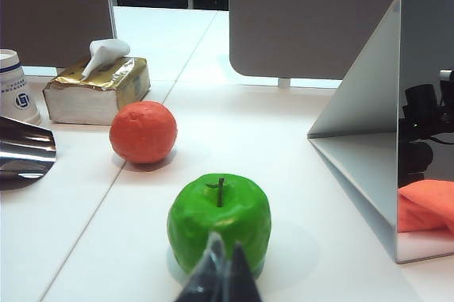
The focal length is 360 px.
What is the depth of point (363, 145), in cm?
47.7
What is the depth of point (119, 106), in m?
0.500
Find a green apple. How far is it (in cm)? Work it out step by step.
Pixel: (226, 204)
Opposite edges: (167, 221), (269, 226)
Apparent span = sqrt((269 - 167)^2 + (226 - 221)^2) = 102 px
Actual span: about 7.6 cm
Depth = focal length * actual span / apparent span = 360 * 7.6 / 102 = 26.8 cm
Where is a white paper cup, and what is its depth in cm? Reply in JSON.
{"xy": [18, 107], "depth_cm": 47.1}
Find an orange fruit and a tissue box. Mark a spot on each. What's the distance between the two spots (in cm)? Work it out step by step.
Orange fruit: pixel (144, 131), depth: about 38.7 cm
Tissue box: pixel (92, 100), depth: about 49.0 cm
Difference in the image plane: about 10.9 cm
Depth difference = 49.0 - 38.7 = 10.3 cm
Total distance = sqrt(difference in the image plane^2 + depth difference^2) = sqrt(10.9^2 + 10.3^2) = 15.0 cm
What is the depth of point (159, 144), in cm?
40.1
